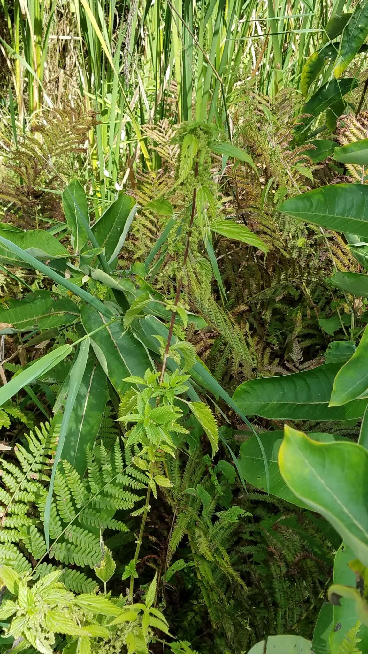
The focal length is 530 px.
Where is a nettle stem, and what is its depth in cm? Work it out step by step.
Pixel: (162, 378)
Opposite edges: (129, 600), (198, 162)
Size in the image = sqrt((198 - 129)^2 + (600 - 162)^2) = 443 px
True size ≈ 72.0 cm
Depth = focal length * true size / size in the image = 530 * 72.0 / 443 = 86.1 cm
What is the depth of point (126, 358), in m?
1.036
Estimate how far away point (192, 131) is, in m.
0.768
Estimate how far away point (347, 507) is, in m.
0.610
